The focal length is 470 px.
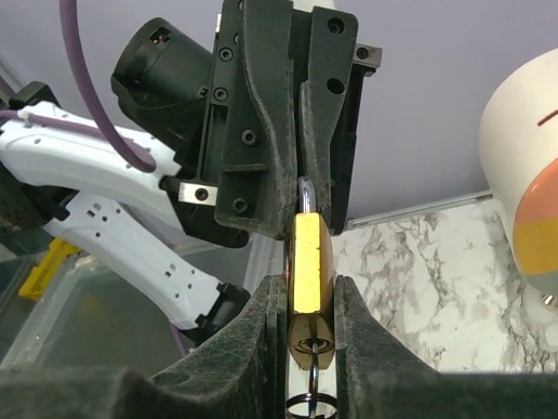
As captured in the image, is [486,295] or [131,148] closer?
[131,148]

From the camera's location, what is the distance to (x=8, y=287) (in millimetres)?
2374

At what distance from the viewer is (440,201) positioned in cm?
75.8

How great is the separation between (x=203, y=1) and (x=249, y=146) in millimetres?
484

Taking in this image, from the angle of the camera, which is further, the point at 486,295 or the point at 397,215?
the point at 397,215

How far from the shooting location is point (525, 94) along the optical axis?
0.47 meters

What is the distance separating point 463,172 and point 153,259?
49.9 centimetres

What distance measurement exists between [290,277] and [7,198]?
418mm

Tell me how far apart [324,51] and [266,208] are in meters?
0.07

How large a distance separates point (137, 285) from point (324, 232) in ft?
1.49

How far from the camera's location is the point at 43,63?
71.9 centimetres

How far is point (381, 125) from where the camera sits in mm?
709

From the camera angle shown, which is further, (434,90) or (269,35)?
(434,90)

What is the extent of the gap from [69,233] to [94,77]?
0.31m

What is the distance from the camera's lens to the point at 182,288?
0.55 metres

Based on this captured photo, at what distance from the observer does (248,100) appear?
0.691 ft

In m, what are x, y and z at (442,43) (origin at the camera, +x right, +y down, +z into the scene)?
(0.219, -0.221, 0.612)

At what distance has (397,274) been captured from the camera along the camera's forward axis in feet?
2.22

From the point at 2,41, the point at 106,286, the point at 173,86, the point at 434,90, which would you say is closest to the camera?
the point at 173,86

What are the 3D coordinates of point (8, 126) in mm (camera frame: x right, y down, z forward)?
(-231, -71, 431)

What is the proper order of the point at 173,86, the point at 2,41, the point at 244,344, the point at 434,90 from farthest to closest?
the point at 2,41 > the point at 434,90 > the point at 173,86 > the point at 244,344

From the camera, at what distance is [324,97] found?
0.19 metres

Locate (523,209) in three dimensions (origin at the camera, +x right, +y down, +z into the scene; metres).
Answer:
(0.231, 0.000, 0.419)
